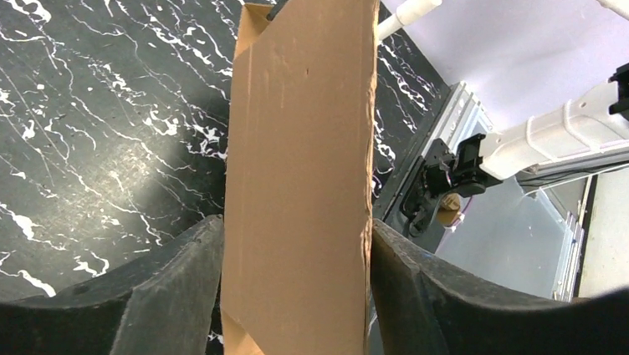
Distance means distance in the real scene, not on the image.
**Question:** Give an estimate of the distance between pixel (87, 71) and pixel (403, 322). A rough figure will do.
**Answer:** Around 19 inches

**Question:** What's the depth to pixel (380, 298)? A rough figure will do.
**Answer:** Around 5 inches

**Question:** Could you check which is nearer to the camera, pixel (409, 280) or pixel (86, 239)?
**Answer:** Pixel (409, 280)

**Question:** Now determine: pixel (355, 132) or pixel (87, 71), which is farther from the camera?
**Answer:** Pixel (87, 71)

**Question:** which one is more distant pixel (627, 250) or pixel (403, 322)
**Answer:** Pixel (627, 250)

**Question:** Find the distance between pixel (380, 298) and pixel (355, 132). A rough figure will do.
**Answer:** Around 2 inches

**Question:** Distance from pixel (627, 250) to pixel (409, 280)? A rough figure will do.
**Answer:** Around 123 inches

